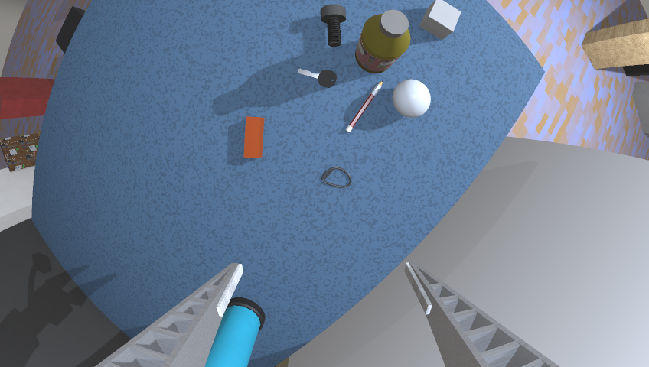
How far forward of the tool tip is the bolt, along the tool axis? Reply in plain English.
250 millimetres.
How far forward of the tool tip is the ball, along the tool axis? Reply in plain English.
216 millimetres.
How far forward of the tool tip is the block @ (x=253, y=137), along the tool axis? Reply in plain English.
255 millimetres.
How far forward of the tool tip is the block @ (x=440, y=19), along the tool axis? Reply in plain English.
230 millimetres.
